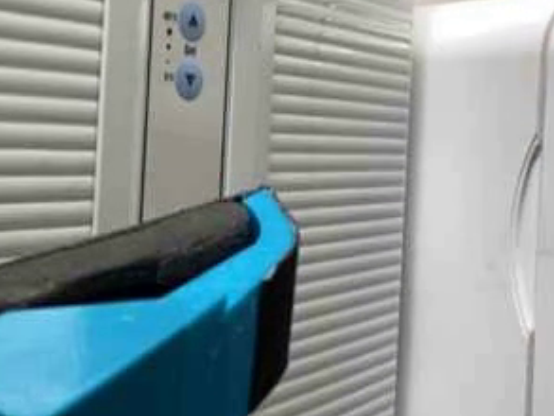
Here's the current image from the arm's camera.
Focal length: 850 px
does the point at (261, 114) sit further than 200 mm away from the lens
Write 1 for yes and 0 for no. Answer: 1
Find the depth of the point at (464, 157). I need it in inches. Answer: Maybe 14 in.
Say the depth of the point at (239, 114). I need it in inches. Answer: 11 in, roughly.
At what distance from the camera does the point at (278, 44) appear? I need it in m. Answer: Depth: 0.29 m.
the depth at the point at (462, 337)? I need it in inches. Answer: Maybe 14 in.
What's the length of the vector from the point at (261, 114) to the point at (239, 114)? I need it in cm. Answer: Roughly 1 cm in a straight line.
